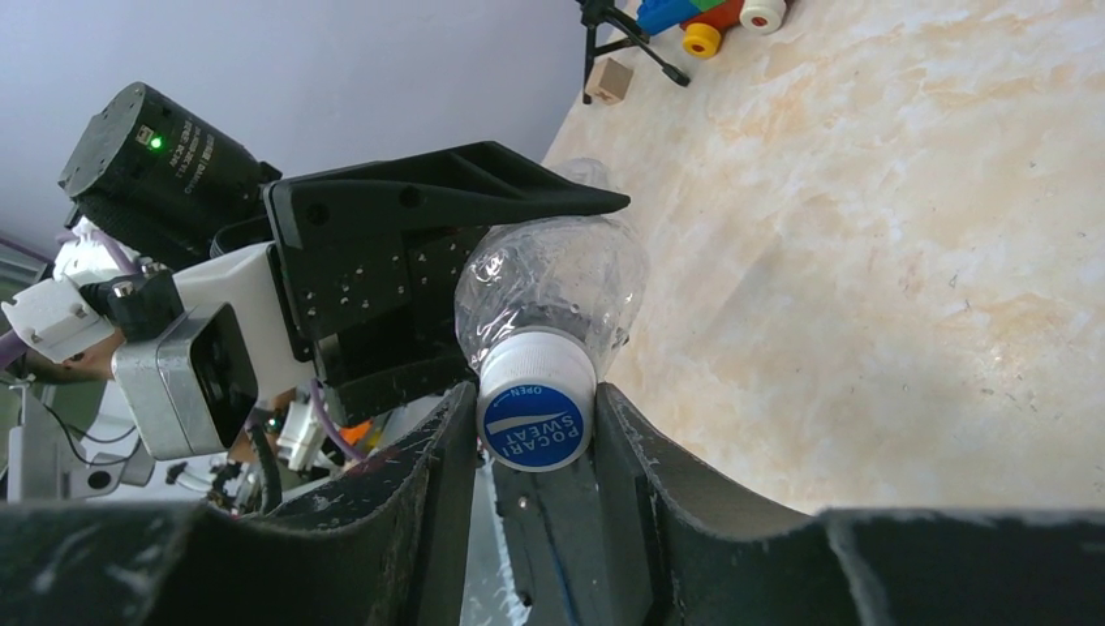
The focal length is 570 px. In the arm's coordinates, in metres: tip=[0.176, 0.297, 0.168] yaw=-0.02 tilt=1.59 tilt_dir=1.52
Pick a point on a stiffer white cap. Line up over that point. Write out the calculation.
Stiffer white cap: at (534, 410)
Where the gripper would land: (537, 394)
Offset right in the image ≈ 0.010 m
Offset up in the image ≈ -0.014 m
Image right, in the arm's axes = (cos(yaw), sin(yaw)) = (cos(-0.02), sin(-0.02)) = (1.000, -0.020)
Image up, in the arm's axes = (-sin(yaw), cos(yaw)) = (0.020, 1.000)
Move = offset right · image right + offset up · image up = 0.010 · (1.000, -0.020) + (-0.014) · (0.020, 1.000) = (0.010, -0.014) m
Goal = tip + move = (0.176, 0.297) + (0.010, -0.014) = (0.186, 0.283) m
Length of the move = √(0.010² + (-0.014)²) = 0.017 m
Lined up before moving (within 0.02 m)? 0.017 < 0.02, so yes
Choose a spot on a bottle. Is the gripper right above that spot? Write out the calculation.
Bottle: at (550, 286)
Where the gripper would land: (537, 394)
Offset right in the image ≈ 0.007 m
Offset up in the image ≈ 0.034 m
Image right, in the arm's axes = (cos(yaw), sin(yaw)) = (cos(-0.02), sin(-0.02)) = (1.000, -0.020)
Image up, in the arm's axes = (-sin(yaw), cos(yaw)) = (0.020, 1.000)
Move = offset right · image right + offset up · image up = 0.007 · (1.000, -0.020) + 0.034 · (0.020, 1.000) = (0.008, 0.034) m
Goal = tip + move = (0.176, 0.297) + (0.008, 0.034) = (0.184, 0.331) m
Length of the move = √(0.008² + 0.034²) = 0.035 m
Lined up (within 0.02 m)? 0.035 ≥ 0.02, so no
